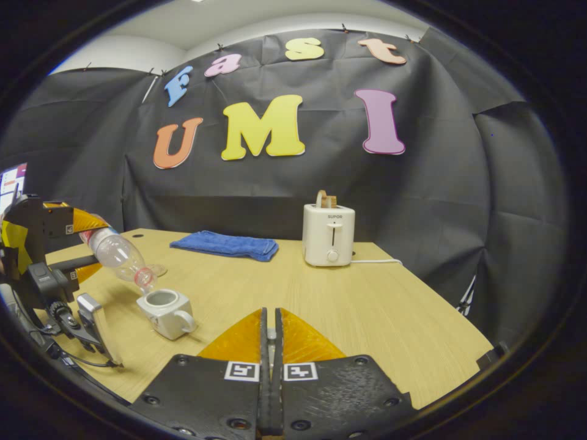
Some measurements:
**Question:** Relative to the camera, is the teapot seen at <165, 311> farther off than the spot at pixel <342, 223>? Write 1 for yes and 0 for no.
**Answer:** 0

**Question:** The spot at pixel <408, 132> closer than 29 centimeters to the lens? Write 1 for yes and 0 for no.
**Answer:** 0

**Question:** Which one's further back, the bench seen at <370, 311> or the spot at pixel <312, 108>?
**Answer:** It's the spot at pixel <312, 108>.

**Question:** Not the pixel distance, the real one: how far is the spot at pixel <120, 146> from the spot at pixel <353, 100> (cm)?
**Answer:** Approximately 123.4 centimeters.

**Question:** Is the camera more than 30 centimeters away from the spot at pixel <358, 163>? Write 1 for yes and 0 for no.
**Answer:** 1

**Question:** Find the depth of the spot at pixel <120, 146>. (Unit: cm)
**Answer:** That's 71.5 centimeters.

